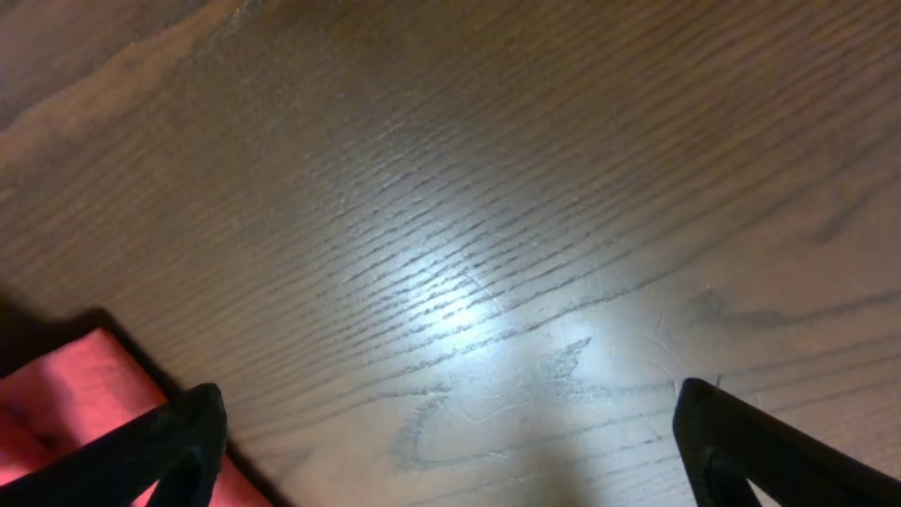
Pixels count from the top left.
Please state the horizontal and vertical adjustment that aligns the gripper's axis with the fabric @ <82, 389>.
left by 0.180 m, then down by 0.083 m
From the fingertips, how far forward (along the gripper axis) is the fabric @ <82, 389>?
0.101 m
